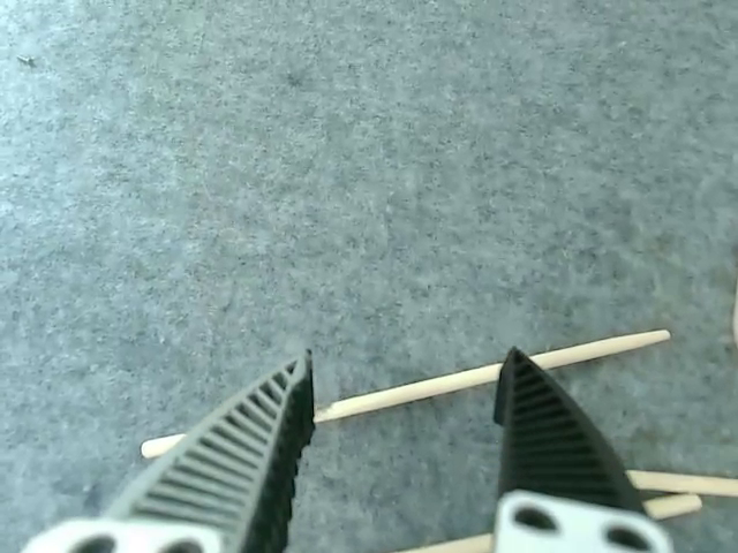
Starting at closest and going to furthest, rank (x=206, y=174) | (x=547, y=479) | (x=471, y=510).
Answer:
(x=547, y=479) < (x=471, y=510) < (x=206, y=174)

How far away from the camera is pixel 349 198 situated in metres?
0.220

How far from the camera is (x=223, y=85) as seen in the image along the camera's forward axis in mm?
245

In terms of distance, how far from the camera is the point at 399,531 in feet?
0.556

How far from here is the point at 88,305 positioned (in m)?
0.202

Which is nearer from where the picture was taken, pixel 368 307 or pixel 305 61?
pixel 368 307

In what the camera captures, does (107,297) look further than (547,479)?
Yes

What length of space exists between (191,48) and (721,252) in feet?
0.831

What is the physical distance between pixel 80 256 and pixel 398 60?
16.7 cm

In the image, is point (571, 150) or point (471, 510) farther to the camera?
point (571, 150)

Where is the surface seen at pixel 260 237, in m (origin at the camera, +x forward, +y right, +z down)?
(0.213, -0.044, -0.017)

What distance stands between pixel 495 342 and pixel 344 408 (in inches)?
2.40

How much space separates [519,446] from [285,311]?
12.0 centimetres

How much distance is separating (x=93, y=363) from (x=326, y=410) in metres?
0.088

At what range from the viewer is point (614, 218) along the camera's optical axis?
216mm

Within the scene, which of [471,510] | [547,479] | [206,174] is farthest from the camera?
[206,174]

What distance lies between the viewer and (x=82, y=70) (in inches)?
9.82

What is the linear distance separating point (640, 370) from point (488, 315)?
57mm

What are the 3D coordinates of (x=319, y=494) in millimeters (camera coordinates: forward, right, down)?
(174, -16, 72)

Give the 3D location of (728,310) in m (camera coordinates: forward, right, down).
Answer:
(0.199, 0.138, 0.012)

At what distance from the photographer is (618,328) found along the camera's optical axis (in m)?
0.197

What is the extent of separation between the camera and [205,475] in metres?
0.088

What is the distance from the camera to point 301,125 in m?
0.236
